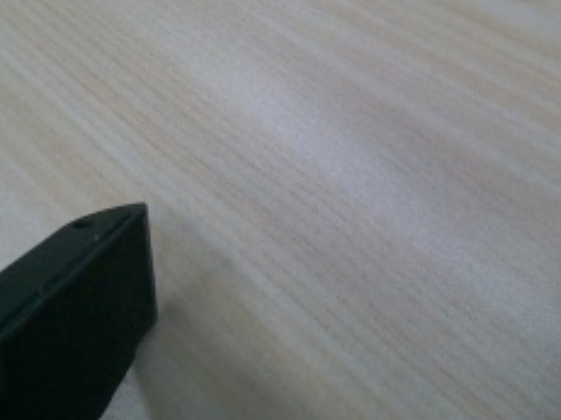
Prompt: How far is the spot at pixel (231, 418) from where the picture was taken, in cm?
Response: 9 centimeters

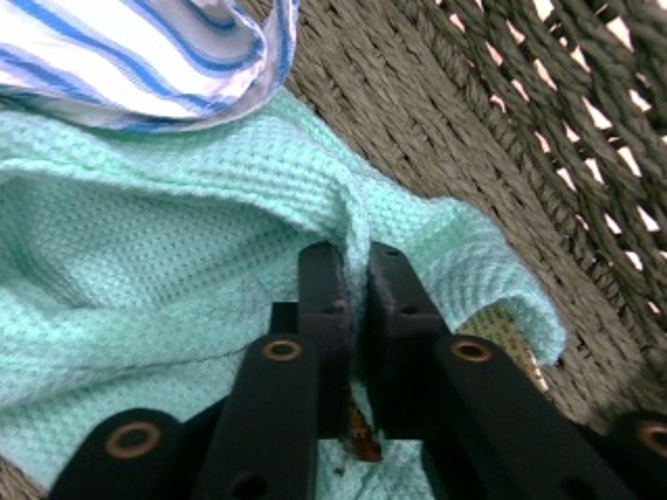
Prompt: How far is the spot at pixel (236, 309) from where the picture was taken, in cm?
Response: 9 centimeters

